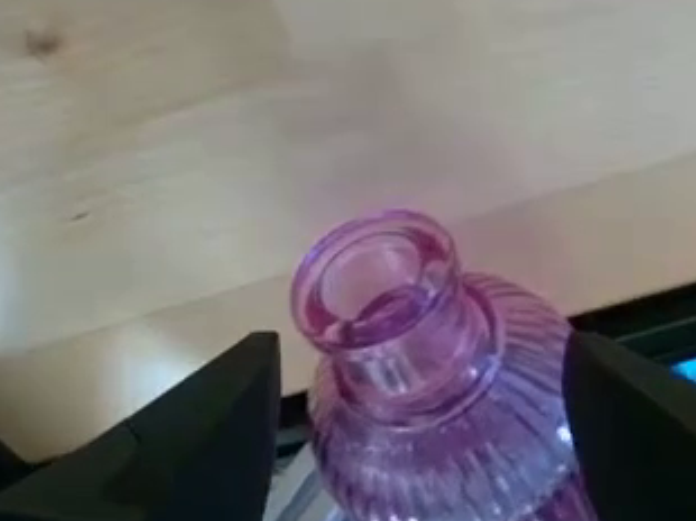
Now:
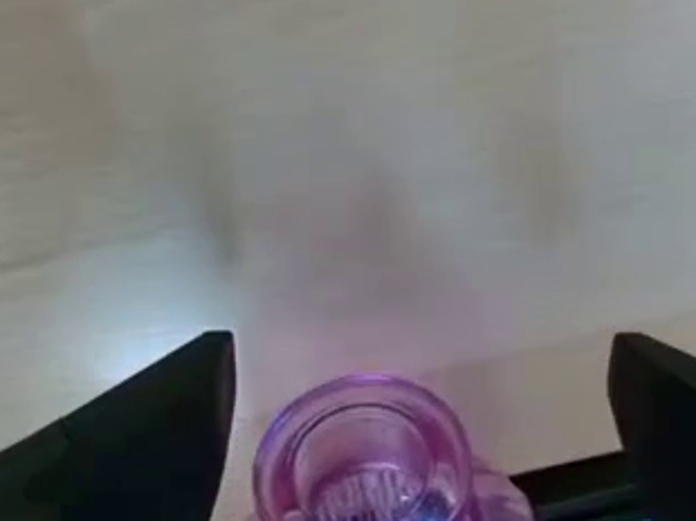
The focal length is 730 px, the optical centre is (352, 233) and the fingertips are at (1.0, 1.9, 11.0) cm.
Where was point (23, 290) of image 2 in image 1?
[161, 137]
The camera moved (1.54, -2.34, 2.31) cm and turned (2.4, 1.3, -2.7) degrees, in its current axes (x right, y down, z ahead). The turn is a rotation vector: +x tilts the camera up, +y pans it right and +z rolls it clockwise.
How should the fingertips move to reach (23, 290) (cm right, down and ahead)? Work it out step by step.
Match in image 1: (161, 137)
Lens distortion: small
Without the rotation = (161, 137) rotated by (-2.4, -1.3, 2.7) degrees = (148, 158)
Parallax in y = 158 − 290 = -132 px
Pixels from centre = 158 − 233 = -75 px
Depth = (focal length × move down − pixels from centre × move ahead) ÷ parallax = (730 × (-2.34) − (-75) × 2.31) ÷ (-132) = (-1708.2 − (-173.25)) ÷ (-132) = -1534.95 ÷ (-132) = 11.6 cm
Right of the camera = (x − centre x) × depth ÷ focal length = (23 − 352) × 11.6 ÷ 730 = -5.2 cm
Down from the camera = (y − centre y) × depth ÷ focal length = (290 − 233) × 11.6 ÷ 730 = 0.9 cm
Offset = (right, down, depth) − fingertips = (-5.2, 0.9, 11.6) − (1.0, 1.9, 11.0) = (-6.2, -1.0, 0.6) cm
Would closing now pinch that exact spot? no
